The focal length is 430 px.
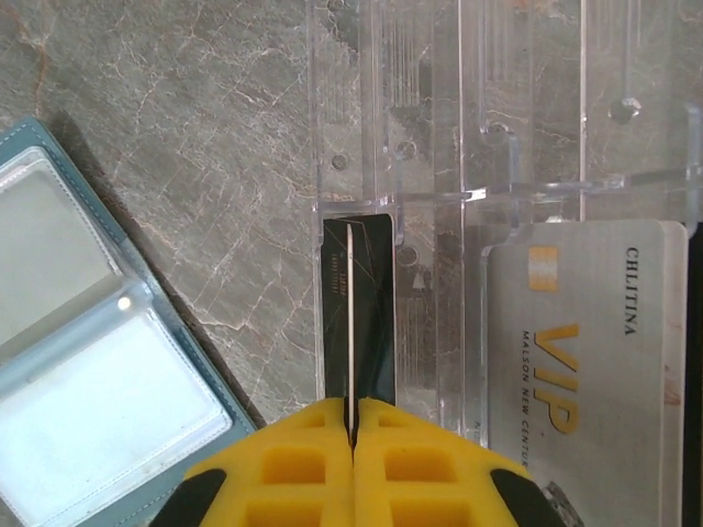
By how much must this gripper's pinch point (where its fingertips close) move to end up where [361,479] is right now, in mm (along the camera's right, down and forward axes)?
(0, -4, -32)

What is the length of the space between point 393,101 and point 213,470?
0.483ft

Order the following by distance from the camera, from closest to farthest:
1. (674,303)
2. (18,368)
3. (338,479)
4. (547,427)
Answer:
(338,479) < (674,303) < (547,427) < (18,368)

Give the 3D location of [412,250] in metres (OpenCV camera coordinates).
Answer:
(0.023, -0.004, 0.173)

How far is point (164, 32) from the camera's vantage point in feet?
0.560

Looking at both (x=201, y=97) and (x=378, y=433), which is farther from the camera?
(x=201, y=97)

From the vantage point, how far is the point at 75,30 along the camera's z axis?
0.171m

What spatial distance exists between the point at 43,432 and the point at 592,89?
0.852ft

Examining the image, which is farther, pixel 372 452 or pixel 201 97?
pixel 201 97

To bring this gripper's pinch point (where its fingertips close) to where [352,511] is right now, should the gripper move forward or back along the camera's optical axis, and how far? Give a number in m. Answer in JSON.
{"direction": "back", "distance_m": 0.038}

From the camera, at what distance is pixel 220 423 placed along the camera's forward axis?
0.172 m

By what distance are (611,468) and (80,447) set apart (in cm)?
18.8

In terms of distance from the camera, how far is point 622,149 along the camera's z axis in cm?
17.1

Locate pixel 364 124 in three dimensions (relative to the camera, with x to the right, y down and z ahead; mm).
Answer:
(3, -54, 171)

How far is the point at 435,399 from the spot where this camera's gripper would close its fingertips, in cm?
9.2

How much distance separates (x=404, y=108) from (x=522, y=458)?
12.9 cm

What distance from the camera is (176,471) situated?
6.83 inches

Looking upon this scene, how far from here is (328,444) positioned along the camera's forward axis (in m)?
0.071

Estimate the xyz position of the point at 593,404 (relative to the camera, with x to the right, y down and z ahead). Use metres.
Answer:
(0.053, 0.032, 0.094)

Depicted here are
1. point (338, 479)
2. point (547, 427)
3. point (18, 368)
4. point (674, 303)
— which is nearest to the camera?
point (338, 479)

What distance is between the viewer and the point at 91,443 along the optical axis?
17.2cm

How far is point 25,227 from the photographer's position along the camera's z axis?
0.162 metres

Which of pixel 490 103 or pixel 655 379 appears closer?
pixel 655 379

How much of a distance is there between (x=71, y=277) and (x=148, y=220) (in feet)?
0.116

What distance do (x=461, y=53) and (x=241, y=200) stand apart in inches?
4.16

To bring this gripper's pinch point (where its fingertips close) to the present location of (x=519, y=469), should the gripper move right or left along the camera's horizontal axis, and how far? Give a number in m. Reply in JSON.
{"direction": "right", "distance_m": 0.024}

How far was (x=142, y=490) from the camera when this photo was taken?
6.83 inches
